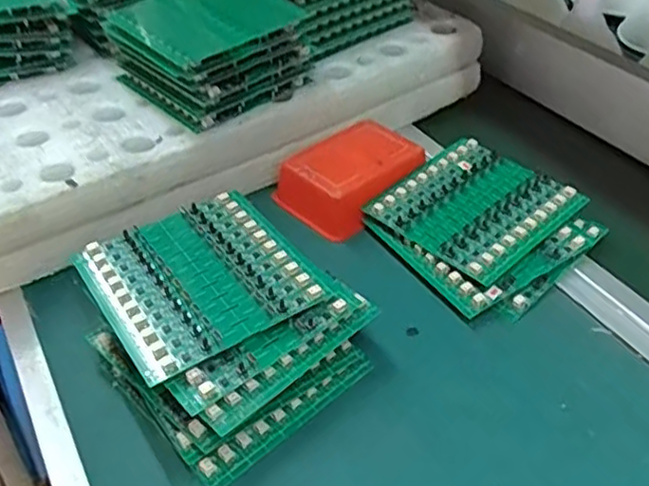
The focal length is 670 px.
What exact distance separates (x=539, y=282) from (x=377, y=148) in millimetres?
192

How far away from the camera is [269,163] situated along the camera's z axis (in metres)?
0.649

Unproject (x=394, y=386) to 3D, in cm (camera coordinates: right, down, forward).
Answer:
(4.8, 10.0, 46.9)

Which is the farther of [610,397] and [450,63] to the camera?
[450,63]

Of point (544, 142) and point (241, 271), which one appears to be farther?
point (544, 142)

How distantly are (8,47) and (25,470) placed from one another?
2.183 ft

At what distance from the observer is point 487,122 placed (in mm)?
757

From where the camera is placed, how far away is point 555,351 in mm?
489

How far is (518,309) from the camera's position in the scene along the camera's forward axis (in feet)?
1.707

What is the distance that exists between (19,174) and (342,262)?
0.275 meters

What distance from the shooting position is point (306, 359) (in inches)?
17.24

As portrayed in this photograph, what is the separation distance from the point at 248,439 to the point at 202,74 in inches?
12.29

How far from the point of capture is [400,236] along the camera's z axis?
573 millimetres

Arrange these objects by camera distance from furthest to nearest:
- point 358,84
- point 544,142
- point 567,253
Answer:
point 544,142 > point 358,84 > point 567,253

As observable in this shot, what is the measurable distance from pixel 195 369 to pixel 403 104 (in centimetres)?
40.8

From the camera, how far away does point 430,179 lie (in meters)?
0.610

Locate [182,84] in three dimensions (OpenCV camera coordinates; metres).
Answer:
(-0.121, -0.136, 0.575)

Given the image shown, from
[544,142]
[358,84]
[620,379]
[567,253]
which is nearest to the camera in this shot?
[620,379]

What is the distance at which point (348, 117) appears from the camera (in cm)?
67.5

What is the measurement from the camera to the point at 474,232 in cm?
55.2

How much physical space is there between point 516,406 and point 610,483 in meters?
0.072

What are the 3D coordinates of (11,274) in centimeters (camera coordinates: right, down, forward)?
(-24.9, 2.5, 53.6)

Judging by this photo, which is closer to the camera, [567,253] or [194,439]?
[194,439]
